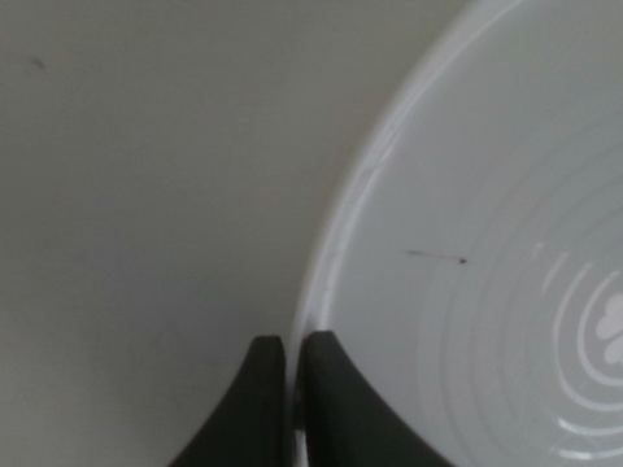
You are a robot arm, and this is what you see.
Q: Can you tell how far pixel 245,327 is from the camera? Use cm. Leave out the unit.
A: 12.9
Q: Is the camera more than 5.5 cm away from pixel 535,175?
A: yes
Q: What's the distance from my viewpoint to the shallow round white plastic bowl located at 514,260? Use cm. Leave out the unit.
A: 13.0
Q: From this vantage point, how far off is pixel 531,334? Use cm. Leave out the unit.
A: 13.5
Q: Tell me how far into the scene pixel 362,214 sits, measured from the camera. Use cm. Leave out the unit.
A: 12.1
